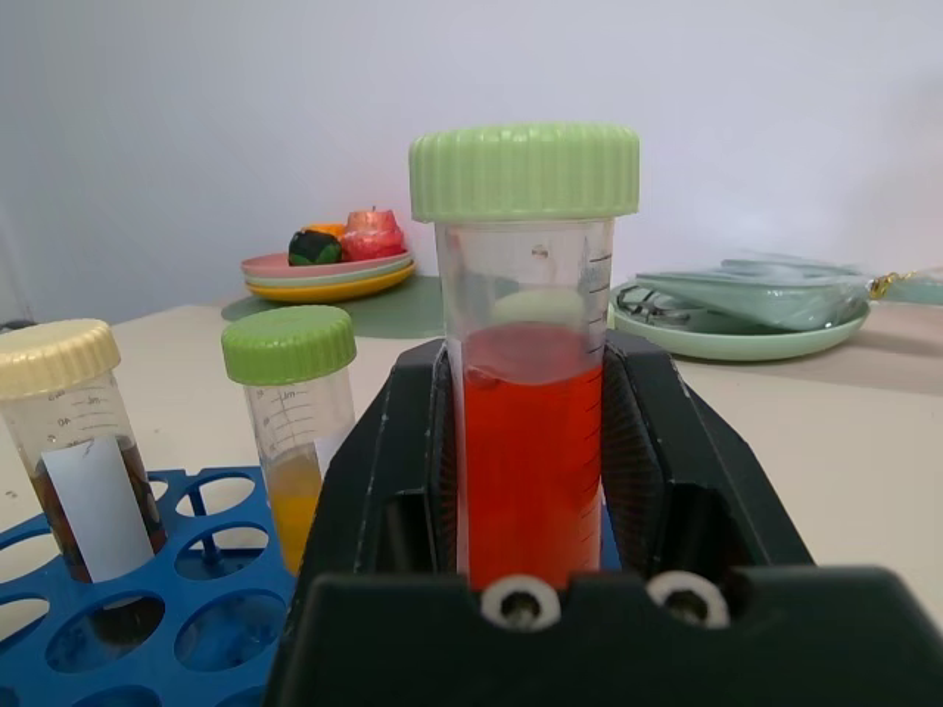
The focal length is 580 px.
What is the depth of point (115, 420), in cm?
16.4
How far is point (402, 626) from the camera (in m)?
0.054
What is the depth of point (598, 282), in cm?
8.0
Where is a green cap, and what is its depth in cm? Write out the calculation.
Pixel: (528, 170)
Edge pixels: (410, 174), (638, 168)
Apparent span = √((638 - 410)² + (174 - 168)²) = 228 px
True span ≈ 2.9 cm
Distance from the camera = focal length · true span / apparent span = 580 · 2.9 / 228 = 7.4 cm
